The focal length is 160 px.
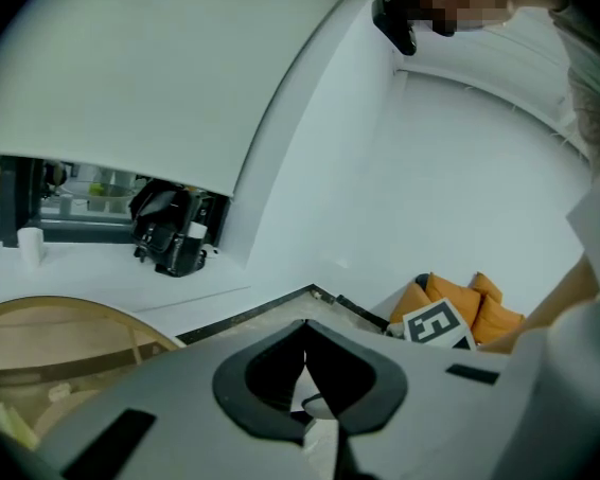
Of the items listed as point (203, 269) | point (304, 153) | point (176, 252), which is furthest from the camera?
point (304, 153)

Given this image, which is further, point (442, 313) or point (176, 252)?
point (176, 252)

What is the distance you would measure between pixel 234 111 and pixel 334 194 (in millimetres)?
797

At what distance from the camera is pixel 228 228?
0.770m

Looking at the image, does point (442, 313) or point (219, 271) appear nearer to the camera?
point (442, 313)

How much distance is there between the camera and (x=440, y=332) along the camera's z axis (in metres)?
0.107

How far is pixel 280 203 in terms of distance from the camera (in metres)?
0.712

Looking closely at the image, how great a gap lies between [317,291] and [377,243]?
75.1cm

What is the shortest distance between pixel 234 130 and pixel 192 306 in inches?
29.14

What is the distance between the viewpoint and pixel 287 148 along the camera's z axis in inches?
23.86

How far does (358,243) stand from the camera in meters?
1.435

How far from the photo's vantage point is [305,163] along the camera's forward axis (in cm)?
73.3

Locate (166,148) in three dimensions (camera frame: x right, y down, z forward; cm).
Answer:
(-44.9, -31.0, 41.1)

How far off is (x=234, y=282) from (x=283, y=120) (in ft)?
2.496

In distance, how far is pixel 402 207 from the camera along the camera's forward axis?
4.122ft

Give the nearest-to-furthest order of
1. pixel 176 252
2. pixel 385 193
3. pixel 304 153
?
pixel 176 252 → pixel 304 153 → pixel 385 193

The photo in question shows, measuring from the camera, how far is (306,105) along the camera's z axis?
1.866 ft

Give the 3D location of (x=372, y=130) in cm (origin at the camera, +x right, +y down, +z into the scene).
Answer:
(66.1, -101.3, 123.8)

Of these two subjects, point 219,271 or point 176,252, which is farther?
point 219,271

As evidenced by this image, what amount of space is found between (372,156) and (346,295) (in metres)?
1.384

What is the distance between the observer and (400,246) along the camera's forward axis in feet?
4.153

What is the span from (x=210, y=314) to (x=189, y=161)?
63.9 centimetres

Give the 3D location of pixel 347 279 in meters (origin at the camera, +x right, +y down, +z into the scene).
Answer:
(0.456, 0.380, 1.486)
